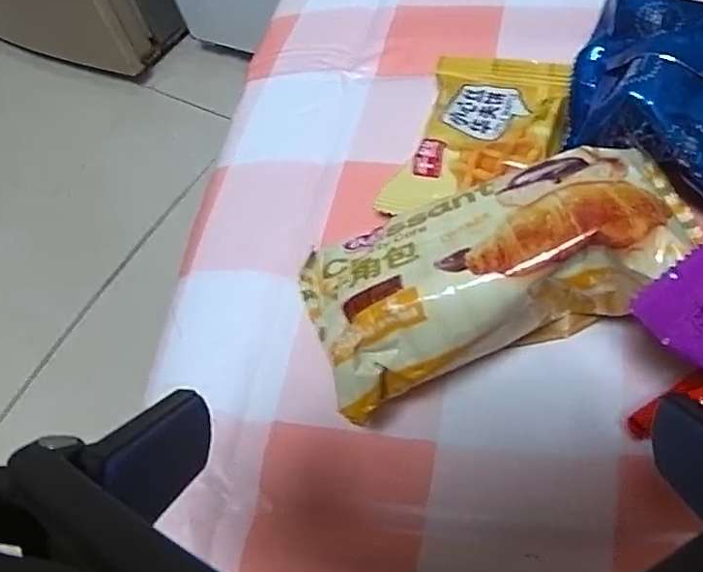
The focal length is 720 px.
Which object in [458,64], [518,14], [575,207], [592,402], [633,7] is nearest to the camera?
[575,207]

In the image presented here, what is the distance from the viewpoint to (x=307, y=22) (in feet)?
1.169

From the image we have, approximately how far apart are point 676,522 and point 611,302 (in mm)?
69

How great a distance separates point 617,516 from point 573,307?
0.218 ft

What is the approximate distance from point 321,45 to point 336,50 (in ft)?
0.034

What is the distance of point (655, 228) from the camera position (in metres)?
0.180

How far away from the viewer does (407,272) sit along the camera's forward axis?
0.200 meters

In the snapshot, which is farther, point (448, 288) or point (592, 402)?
point (592, 402)

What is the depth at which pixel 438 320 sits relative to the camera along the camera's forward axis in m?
0.190

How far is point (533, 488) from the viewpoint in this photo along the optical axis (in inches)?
7.96

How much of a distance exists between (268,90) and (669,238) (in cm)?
21.0

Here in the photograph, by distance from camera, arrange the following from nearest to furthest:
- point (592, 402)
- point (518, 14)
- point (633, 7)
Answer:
point (592, 402) < point (633, 7) < point (518, 14)

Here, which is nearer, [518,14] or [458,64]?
[458,64]

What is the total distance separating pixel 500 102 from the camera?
0.275 meters

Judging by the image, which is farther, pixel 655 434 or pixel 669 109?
pixel 669 109

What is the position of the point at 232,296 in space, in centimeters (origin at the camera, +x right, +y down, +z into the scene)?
(-4.4, 0.4, 26.6)

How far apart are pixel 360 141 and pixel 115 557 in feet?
0.793

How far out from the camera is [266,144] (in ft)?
1.009

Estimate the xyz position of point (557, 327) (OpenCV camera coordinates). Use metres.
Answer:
(0.066, 0.014, 0.226)

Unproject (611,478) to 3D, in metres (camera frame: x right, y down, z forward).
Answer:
(0.075, 0.058, 0.197)

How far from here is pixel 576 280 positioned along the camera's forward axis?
0.632 feet

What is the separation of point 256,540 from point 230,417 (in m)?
0.044

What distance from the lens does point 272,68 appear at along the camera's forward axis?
33.9 centimetres
